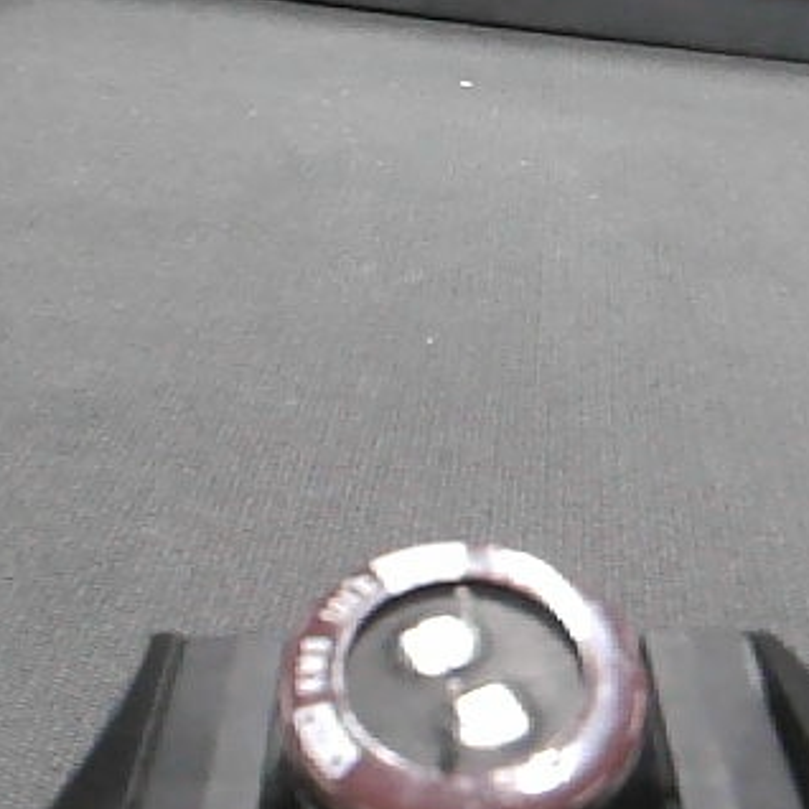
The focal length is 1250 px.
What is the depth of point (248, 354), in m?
0.412
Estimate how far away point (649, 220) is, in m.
0.549
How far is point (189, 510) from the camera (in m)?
0.337
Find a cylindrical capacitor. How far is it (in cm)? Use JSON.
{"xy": [464, 703], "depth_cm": 10.0}
